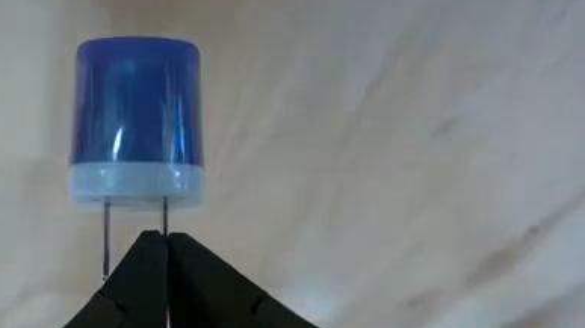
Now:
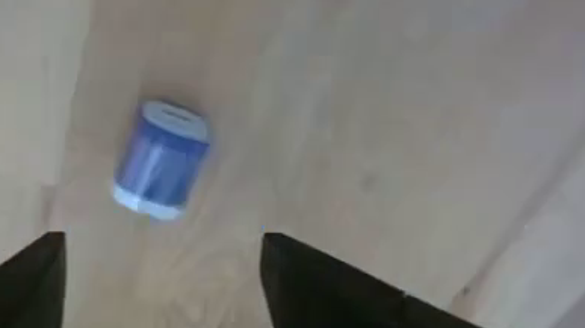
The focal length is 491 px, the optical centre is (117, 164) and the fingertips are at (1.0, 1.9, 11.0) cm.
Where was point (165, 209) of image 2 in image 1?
[179, 172]
